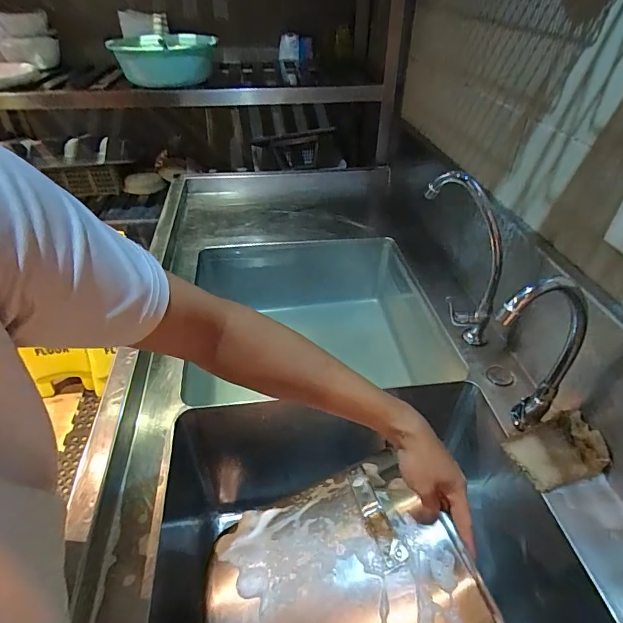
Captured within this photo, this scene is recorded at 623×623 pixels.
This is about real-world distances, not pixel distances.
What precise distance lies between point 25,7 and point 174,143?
0.638m

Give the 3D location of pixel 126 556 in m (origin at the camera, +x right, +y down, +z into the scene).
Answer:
(-0.225, 0.298, 0.502)

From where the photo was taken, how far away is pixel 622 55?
0.529 metres

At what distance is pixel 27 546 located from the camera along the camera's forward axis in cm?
29.8

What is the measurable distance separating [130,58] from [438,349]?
1201 millimetres

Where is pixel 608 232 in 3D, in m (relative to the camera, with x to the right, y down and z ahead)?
(0.416, -0.111, 0.579)

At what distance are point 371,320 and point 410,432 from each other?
0.655 meters

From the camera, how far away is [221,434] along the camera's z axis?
773mm

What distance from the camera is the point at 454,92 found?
1.062 metres

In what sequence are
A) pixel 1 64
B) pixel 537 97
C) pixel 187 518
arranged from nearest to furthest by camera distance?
pixel 537 97 → pixel 187 518 → pixel 1 64

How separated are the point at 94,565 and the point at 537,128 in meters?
0.901

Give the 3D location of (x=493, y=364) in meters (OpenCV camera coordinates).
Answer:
(0.339, 0.098, 0.768)

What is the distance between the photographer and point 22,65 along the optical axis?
4.614ft

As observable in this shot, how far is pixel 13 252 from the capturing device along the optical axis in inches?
8.59

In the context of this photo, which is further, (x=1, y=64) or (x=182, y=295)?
(x=1, y=64)

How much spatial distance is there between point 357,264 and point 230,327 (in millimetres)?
731

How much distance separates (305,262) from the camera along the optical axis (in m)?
1.114

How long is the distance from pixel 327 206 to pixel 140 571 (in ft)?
3.429

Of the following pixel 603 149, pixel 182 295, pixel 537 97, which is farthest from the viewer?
pixel 537 97

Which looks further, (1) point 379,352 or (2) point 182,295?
(1) point 379,352

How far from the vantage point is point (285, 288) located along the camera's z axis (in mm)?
1100

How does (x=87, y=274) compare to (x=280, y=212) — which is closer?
(x=87, y=274)

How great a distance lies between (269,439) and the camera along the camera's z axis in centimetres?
79.8
